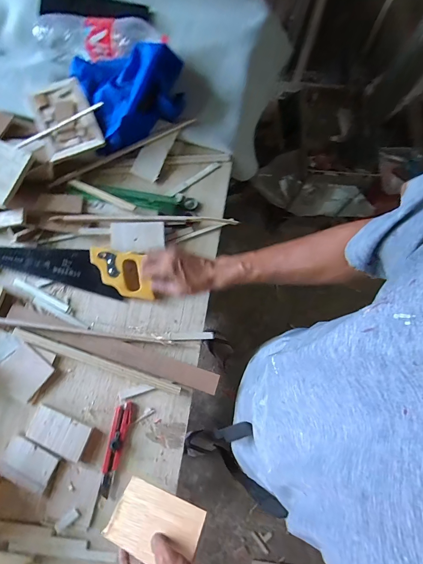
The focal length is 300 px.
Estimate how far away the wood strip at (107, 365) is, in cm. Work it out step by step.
Edges: (12, 333), (180, 393)
Actual span across the line of sight ≈ 35.5 cm
Apparent span = √((180 − 12)² + (393 − 333)²) = 178 px
Distance from the camera = focal length × actual span / apparent span = 300 × 35.5 / 178 = 59.8 cm
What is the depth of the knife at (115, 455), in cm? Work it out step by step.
Edges: (127, 400), (103, 498)
Actual span across the line of sight ≈ 19.3 cm
Apparent span = √((127 − 103)² + (498 − 400)²) = 101 px
Distance from the camera = focal length × actual span / apparent span = 300 × 19.3 / 101 = 57.3 cm
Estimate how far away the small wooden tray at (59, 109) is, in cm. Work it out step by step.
Edges: (54, 83), (79, 155)
Actual span across the line of sight ≈ 17.7 cm
Apparent span = √((79 − 54)² + (155 − 83)²) = 76 px
Distance from the camera = focal length × actual span / apparent span = 300 × 17.7 / 76 = 69.9 cm
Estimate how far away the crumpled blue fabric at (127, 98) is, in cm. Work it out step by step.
Edges: (88, 101), (182, 62)
Actual span across the line of sight ≈ 23.5 cm
Apparent span = √((182 − 88)² + (101 − 62)²) = 102 px
Distance from the camera = focal length × actual span / apparent span = 300 × 23.5 / 102 = 69.1 cm
